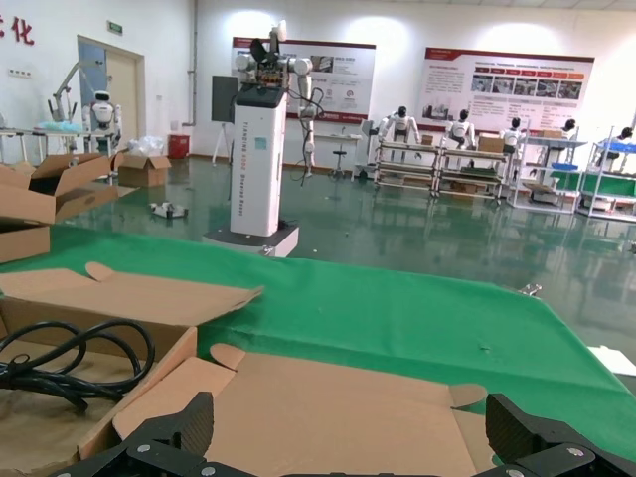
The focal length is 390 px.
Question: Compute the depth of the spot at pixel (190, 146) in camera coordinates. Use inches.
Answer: 285.6 in

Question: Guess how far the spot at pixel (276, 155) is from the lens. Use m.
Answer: 2.563 m

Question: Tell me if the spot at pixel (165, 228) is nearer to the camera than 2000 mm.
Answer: No

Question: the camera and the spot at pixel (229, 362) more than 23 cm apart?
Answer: Yes

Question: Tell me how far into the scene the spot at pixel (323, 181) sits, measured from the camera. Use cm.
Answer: 647.0 cm

